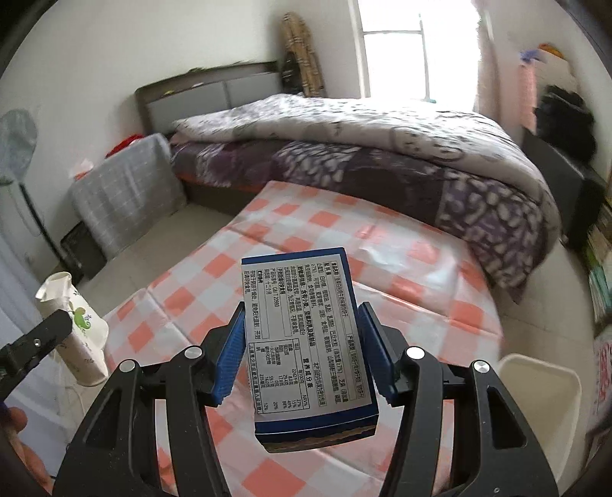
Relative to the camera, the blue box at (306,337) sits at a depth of 10.6 centimeters.
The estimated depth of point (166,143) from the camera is 112.8 centimeters.
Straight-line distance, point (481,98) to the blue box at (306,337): 244.1 centimeters.
